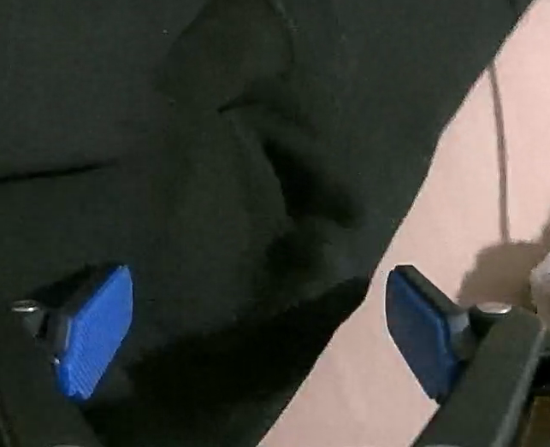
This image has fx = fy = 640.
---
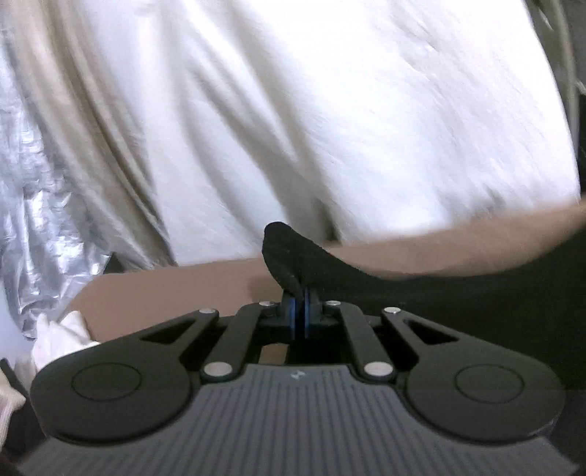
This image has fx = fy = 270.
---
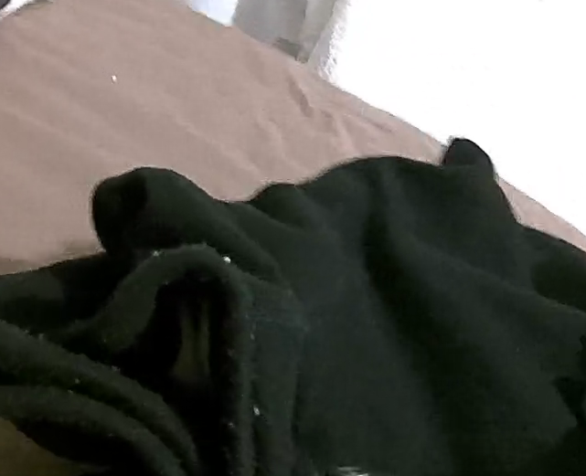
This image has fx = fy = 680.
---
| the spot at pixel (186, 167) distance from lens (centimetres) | 35 |
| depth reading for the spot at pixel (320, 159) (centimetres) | 44 |
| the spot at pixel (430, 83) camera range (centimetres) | 75 |
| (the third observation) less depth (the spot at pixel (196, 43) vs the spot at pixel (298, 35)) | spot at pixel (196, 43) |
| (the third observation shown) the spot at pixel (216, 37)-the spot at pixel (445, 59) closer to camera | spot at pixel (216, 37) |
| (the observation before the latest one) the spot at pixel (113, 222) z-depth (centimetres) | 68 |
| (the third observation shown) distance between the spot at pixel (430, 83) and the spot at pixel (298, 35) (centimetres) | 16 |
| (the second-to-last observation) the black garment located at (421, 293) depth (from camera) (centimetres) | 17 |
